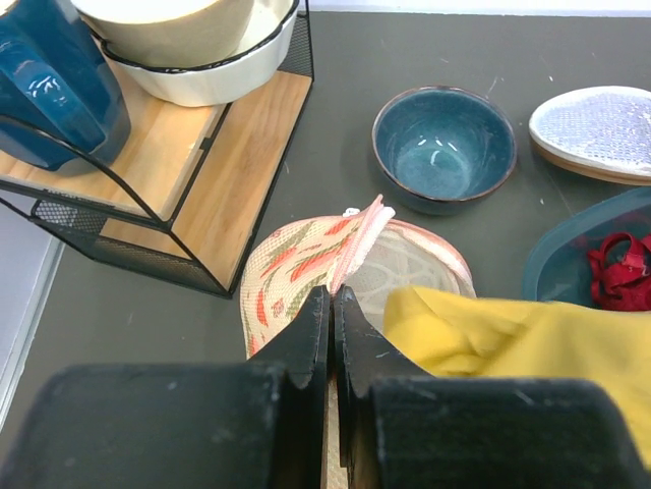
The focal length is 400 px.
What distance is there between the spot at (214, 327) and the teal basin at (565, 260)? Use a full sentence.
Answer:
Measured in 3D, the distance from the spot at (214, 327) to the teal basin at (565, 260) is 0.338 m.
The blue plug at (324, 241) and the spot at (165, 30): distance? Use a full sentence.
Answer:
I don't see a blue plug.
